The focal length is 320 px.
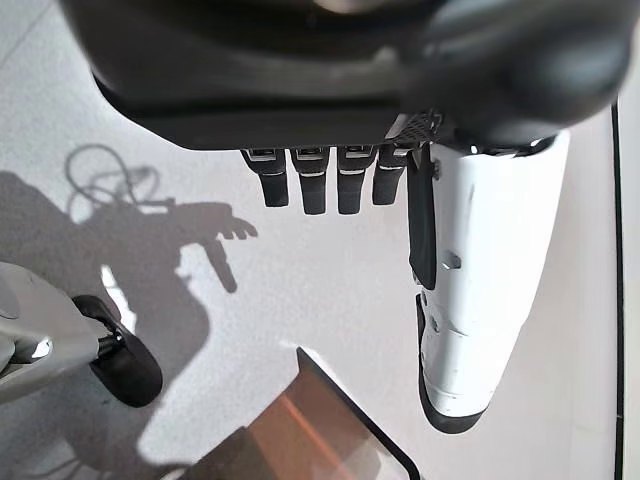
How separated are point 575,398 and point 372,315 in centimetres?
84.1

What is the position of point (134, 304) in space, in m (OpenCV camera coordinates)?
(-0.292, 0.104, 0.491)

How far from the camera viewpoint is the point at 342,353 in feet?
2.09

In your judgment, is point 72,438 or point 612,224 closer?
point 72,438

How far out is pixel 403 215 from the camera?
72.4 cm

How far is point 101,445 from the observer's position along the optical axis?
454mm

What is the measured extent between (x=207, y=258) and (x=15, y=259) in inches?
9.56

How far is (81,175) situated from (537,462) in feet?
4.12

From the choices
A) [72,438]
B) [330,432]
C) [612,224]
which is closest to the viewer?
[72,438]

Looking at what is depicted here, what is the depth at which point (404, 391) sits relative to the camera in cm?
69.6

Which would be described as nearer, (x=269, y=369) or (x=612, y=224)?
(x=269, y=369)

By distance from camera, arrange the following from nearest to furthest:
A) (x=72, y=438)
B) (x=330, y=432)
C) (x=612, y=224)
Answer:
(x=72, y=438)
(x=330, y=432)
(x=612, y=224)

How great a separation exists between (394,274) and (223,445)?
1.442 feet

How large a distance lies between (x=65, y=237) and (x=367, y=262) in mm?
502

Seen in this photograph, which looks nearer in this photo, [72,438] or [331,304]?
[72,438]

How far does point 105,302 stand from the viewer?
0.47 metres

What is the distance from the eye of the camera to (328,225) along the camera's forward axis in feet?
2.09

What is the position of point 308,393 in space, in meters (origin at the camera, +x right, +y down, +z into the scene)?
(-0.037, 0.290, 0.597)

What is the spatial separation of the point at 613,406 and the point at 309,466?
117.0 cm

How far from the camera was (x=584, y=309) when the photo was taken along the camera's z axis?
42.48 inches

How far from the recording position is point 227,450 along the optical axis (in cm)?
52.8

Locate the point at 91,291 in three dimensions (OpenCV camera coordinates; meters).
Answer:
(-0.342, 0.081, 0.469)

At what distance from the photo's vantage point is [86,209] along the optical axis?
1.553ft
